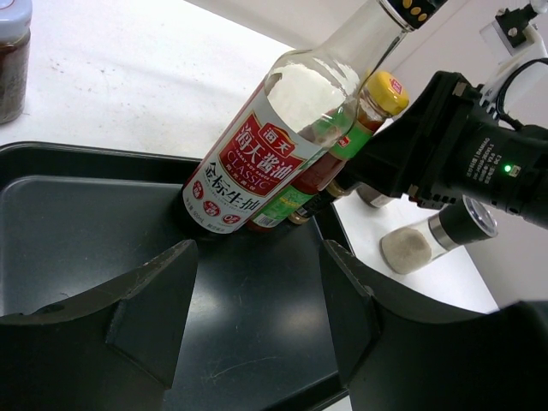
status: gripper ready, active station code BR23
Now determine: the sauce bottle located at [258, 145] or point [104, 76], which is farther from the camera? -> point [104, 76]
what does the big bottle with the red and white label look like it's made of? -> it looks like clear glass.
I'd like the distance from the camera to the tray located at [78, 232]. -> 0.248 meters
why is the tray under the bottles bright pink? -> it isn't, the tray is black
Work out how far the tray located at [78, 232] is from the sauce bottle located at [258, 145]. -> 0.151 meters
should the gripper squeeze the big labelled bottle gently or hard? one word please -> gently
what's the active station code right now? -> it's BR23
